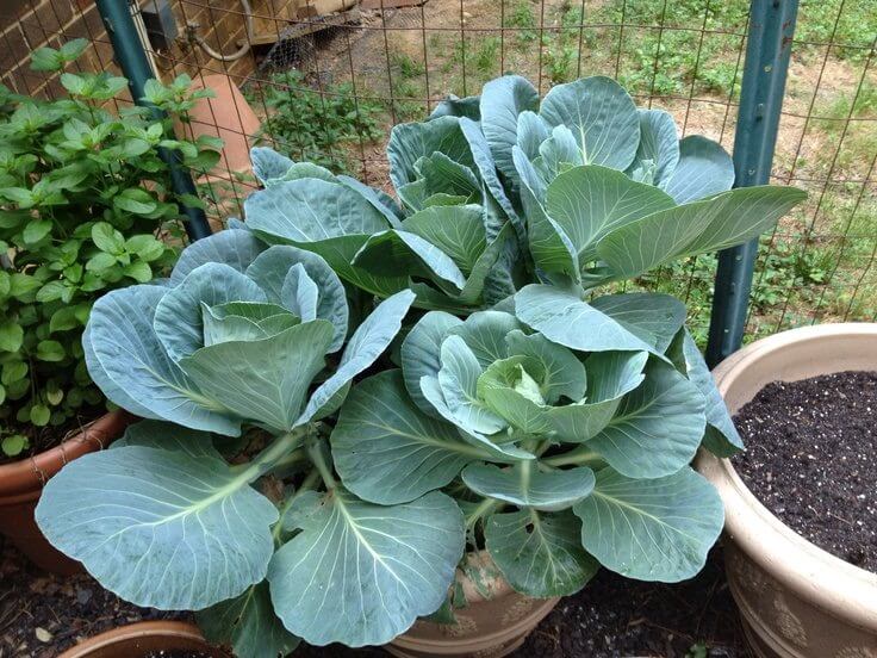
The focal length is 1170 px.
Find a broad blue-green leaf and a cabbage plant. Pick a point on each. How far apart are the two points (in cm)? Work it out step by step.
Broad blue-green leaf: pixel (160, 525), depth ~ 116.6 cm
Cabbage plant: pixel (237, 480), depth ~ 126.5 cm
Offset in the image plane ~ 6.8 cm
Depth offset = 126.5 - 116.6 = 9.9 cm
Distance = sqrt(offset in the image plane**2 + depth offset**2) = sqrt(6.8**2 + 9.9**2) = 12.0 cm
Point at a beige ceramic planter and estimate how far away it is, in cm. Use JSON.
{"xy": [478, 621], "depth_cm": 131.2}
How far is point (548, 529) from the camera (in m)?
1.280
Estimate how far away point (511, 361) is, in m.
1.234
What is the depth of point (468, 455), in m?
1.298
